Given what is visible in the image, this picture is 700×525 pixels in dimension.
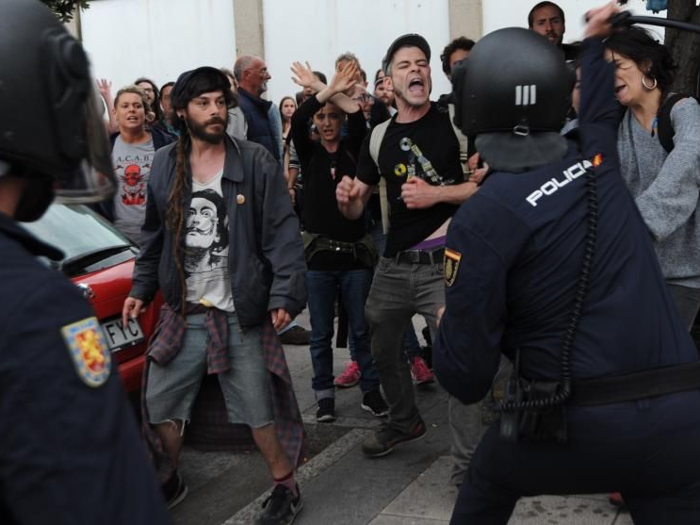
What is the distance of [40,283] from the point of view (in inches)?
51.8

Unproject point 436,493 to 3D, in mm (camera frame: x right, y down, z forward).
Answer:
(387, 1029, 4368)

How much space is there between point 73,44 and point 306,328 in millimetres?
6705

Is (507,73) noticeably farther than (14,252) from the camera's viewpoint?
Yes

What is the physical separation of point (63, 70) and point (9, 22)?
100 mm

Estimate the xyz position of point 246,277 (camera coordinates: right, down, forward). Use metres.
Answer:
(-0.42, 0.06, 3.99)

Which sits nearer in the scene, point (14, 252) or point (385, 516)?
point (14, 252)

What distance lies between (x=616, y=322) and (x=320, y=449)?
3079mm

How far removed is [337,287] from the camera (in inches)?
222

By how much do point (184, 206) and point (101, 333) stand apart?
8.79ft

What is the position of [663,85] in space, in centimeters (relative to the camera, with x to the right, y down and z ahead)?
(128, -72, 392)

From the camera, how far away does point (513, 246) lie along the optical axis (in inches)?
89.5

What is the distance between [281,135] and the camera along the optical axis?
345 inches

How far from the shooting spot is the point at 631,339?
89.3 inches

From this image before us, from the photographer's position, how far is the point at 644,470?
2.26 m

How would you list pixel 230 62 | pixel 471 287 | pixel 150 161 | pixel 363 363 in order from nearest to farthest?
1. pixel 471 287
2. pixel 363 363
3. pixel 150 161
4. pixel 230 62

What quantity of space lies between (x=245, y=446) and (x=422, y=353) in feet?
5.38

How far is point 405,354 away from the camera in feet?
15.6

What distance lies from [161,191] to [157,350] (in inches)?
25.9

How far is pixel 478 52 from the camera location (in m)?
2.43

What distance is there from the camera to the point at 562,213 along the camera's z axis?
2.30 meters

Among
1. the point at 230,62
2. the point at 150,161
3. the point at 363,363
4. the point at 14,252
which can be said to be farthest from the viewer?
the point at 230,62

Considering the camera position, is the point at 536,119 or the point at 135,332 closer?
the point at 536,119
